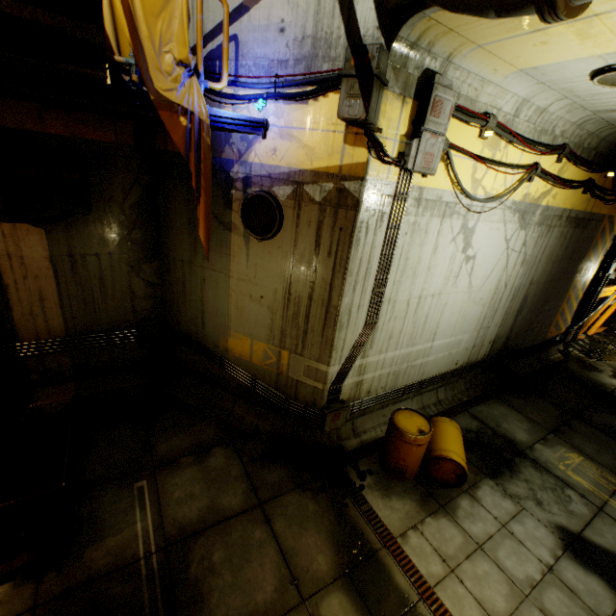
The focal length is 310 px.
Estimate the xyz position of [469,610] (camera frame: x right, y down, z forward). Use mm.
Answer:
(2276, 4273, 4348)

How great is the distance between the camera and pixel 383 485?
5984 mm

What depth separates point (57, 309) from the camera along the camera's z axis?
6176mm

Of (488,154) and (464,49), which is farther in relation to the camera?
(488,154)

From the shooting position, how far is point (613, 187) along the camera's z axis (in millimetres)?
8922

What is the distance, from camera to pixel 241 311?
6.27 metres

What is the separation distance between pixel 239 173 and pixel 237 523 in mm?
5828

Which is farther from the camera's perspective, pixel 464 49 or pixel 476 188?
pixel 476 188

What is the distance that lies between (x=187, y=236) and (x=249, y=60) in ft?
10.5

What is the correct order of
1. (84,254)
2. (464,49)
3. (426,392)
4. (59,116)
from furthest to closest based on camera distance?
1. (426,392)
2. (84,254)
3. (59,116)
4. (464,49)

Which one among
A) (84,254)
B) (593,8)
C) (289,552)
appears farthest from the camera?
(84,254)

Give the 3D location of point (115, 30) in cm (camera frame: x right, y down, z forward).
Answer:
(-236, -341, 379)

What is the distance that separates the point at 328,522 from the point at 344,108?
20.8 feet

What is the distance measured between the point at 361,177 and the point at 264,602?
6.04 metres

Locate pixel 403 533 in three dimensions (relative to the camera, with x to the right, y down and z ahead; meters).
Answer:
(1.62, 3.81, 5.20)

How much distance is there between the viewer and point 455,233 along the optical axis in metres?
6.12

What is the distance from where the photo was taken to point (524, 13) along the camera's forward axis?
2279 millimetres

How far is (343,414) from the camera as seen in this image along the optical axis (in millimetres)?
6328

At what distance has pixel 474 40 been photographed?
398 centimetres

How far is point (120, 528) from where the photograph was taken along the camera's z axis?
4.71 meters

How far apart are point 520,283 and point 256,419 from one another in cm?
783

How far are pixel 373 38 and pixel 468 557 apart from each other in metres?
7.77

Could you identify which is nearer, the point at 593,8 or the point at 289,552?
the point at 593,8
